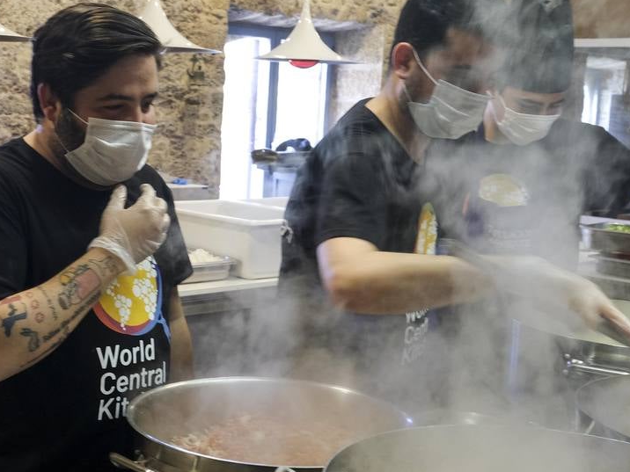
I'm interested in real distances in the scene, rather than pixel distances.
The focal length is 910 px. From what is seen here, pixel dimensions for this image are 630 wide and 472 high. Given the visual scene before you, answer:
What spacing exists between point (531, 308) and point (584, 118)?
21.8 ft

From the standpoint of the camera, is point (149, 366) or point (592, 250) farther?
point (592, 250)

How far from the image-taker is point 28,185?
1.58 m

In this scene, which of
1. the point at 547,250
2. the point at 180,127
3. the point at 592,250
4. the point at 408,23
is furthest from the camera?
the point at 180,127

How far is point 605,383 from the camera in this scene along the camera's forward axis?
1.41m

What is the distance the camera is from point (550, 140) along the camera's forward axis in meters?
2.53

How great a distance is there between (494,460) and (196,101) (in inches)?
249

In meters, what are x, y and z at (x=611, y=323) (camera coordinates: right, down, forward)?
(0.45, 0.13, 1.38)

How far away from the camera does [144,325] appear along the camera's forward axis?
167 centimetres

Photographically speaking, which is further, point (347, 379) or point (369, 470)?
point (347, 379)

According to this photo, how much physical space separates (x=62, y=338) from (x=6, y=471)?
244mm

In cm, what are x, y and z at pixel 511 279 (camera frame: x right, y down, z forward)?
(33, 7, 151)

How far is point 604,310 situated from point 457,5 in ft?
2.30

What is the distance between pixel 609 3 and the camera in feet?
25.9

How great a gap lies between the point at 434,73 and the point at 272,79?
20.9 feet

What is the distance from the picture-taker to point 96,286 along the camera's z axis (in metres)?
1.55

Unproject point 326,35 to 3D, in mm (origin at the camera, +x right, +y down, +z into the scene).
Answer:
(108, -1840, 8531)

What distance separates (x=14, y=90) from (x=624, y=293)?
4.37 metres

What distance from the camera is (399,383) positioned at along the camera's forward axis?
2.00m

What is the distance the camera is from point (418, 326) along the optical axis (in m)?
2.00

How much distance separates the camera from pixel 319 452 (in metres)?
1.35

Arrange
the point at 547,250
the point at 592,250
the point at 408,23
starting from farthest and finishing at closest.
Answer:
the point at 592,250, the point at 547,250, the point at 408,23

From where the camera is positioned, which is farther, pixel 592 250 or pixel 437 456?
pixel 592 250
